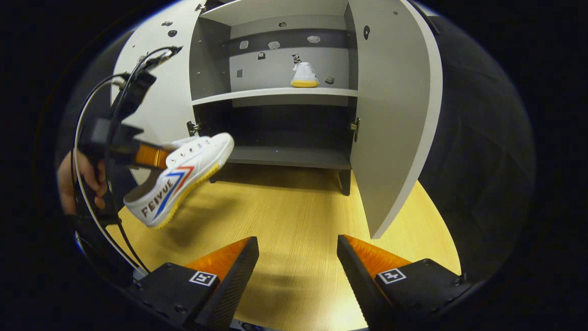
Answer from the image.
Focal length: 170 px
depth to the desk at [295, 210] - 41.4 cm
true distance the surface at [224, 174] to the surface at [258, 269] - 42.1 cm
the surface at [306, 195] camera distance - 46.7 cm
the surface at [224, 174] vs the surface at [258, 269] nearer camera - the surface at [258, 269]
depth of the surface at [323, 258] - 28.2 cm
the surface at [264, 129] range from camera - 65.7 cm
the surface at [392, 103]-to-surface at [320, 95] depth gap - 43.3 cm
